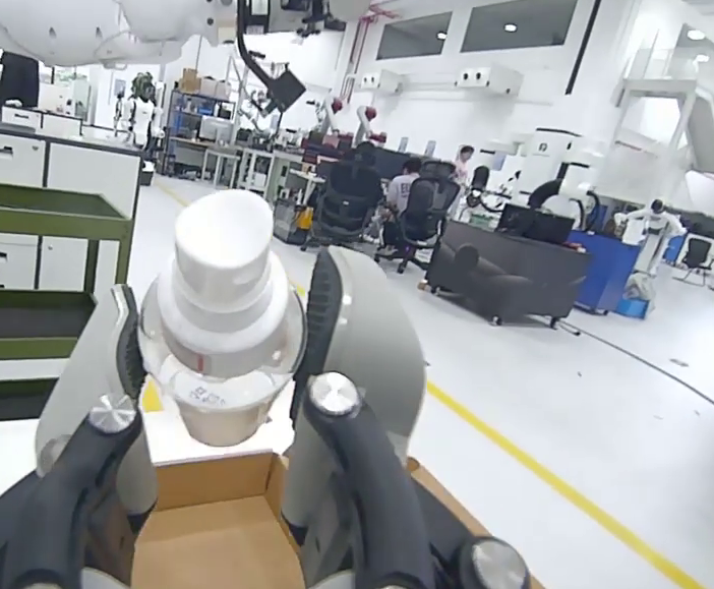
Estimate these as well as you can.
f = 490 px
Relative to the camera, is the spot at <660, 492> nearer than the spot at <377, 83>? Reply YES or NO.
YES
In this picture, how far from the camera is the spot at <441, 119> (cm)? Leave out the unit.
633
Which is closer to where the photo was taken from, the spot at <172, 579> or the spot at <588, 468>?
spot at <172, 579>
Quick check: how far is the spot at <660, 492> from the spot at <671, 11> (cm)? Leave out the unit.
511
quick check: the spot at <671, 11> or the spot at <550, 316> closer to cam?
spot at <550, 316>
